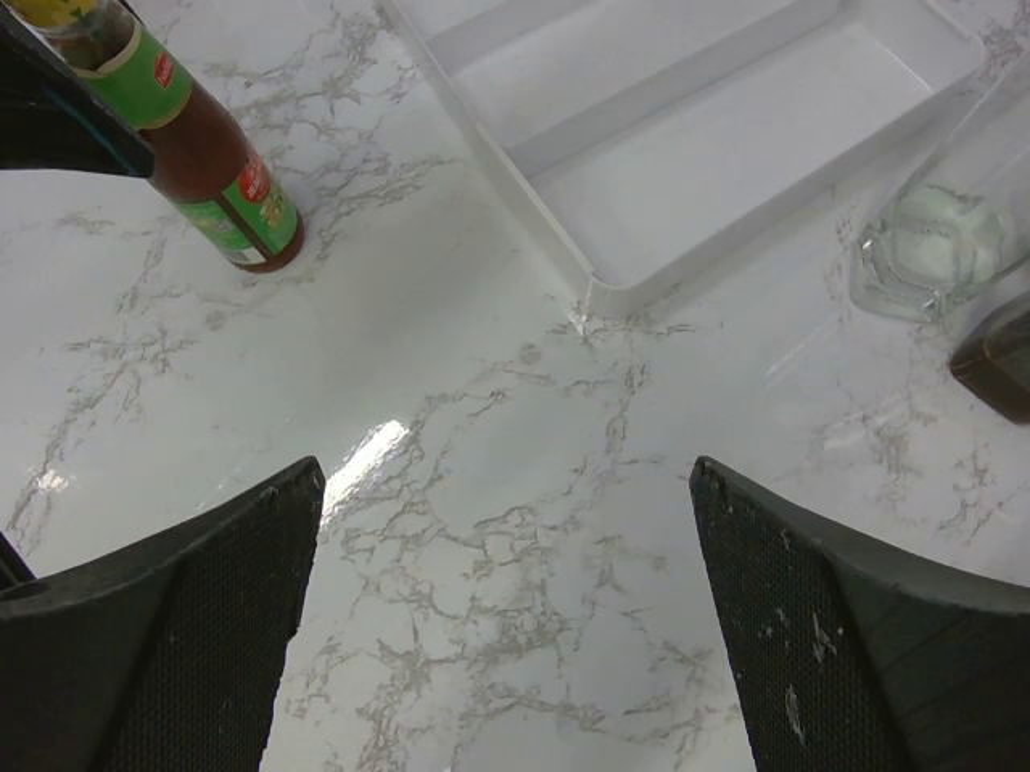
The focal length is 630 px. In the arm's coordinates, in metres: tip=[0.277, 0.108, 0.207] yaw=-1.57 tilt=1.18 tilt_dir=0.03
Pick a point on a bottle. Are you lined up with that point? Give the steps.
Bottle: pixel (210, 169)
Spot straight below the gripper: (528, 541)
Gap right in the image ~ -0.148 m
Gap up in the image ~ 0.167 m
Image right, in the arm's axes = (cos(yaw), sin(yaw)) = (cos(-1.57), sin(-1.57)) = (0.001, -1.000)
Image up, in the arm's axes = (-sin(yaw), cos(yaw)) = (1.000, 0.001)
Move = gap right * image right + gap up * image up = -0.148 * (0.001, -1.000) + 0.167 * (1.000, 0.001) = (0.167, 0.148) m
New position = tip + move = (0.277, 0.108) + (0.167, 0.148) = (0.444, 0.256) m
Distance to move = sqrt(0.167**2 + 0.148**2) = 0.223 m
Lined up (within 0.02 m)? 0.223 >= 0.02, so no
